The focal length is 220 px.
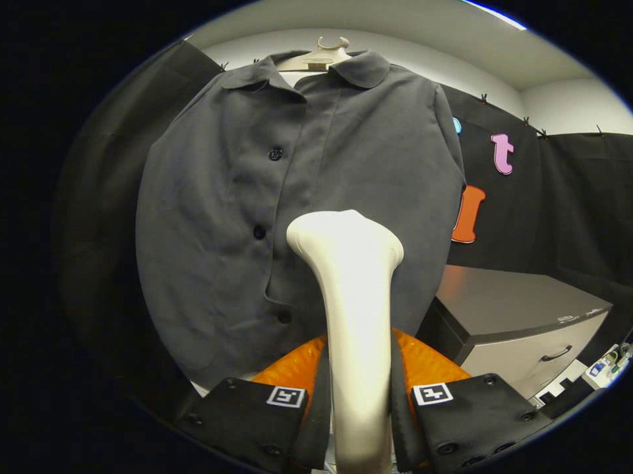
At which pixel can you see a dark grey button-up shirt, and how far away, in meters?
(217, 216), 0.242 meters

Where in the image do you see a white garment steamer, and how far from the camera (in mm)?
(350, 277), 122 mm

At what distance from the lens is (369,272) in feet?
0.409

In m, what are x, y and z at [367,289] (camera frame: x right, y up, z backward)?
(0.029, -0.035, -0.118)

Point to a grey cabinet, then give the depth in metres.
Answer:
(514, 323), 0.174 metres

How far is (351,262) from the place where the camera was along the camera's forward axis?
0.420 ft

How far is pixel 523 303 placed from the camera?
23.8 cm

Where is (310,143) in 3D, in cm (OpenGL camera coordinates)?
(-1.2, 12.4, -23.1)

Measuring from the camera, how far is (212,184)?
9.46 inches

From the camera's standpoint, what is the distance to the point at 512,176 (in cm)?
83.3

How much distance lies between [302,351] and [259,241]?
15.9 cm

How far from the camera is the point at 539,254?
81.1 centimetres

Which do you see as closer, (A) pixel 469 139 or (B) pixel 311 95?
(B) pixel 311 95

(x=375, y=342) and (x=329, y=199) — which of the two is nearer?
(x=375, y=342)

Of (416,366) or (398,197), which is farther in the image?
(398,197)

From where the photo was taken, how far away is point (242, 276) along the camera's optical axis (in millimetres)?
245

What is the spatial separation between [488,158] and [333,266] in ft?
4.181

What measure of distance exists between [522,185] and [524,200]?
11.3 cm

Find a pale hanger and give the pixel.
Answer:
[322, 56]

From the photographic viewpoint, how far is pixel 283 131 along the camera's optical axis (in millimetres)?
231

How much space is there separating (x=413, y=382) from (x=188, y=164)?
0.328 metres
